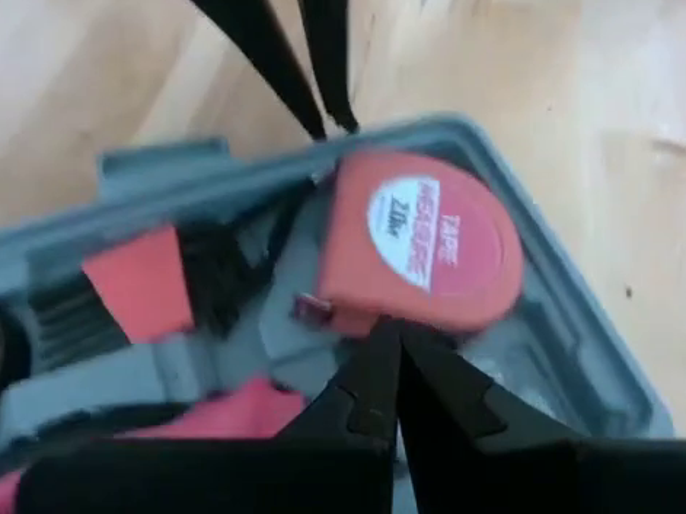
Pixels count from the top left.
* **distance between the surface at 404,344 and the tape measure located at 420,243 (inches):** 1.5
* **the tape measure located at 420,243 camera depth (inches):** 4.7
* **true distance the surface at 475,118 to the surface at 107,351 (inches):** 6.5
* **sensor-to-surface at 519,63 distance (inches):** 8.7
* **the surface at 475,118 depth estimate (inches):** 7.9
* **sensor-to-surface at 19,57 distance (inches):** 7.9
* **depth at the surface at 404,344 (inches):** 3.5
* **3D distance between the surface at 236,29 and the surface at 519,63 (inches):** 5.9
